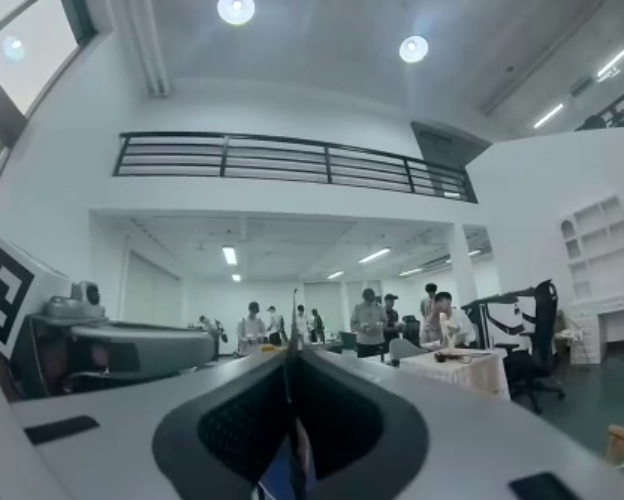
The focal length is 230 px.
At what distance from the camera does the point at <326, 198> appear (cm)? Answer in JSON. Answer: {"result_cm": 322.0}
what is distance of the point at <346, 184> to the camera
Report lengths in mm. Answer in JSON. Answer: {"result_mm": 3652}
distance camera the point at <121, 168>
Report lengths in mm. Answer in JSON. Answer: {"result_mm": 2730}
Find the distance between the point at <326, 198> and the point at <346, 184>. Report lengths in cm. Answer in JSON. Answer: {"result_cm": 65.0}
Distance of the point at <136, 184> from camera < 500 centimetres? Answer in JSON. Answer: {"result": true}
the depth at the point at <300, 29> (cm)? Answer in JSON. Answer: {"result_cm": 323.9}
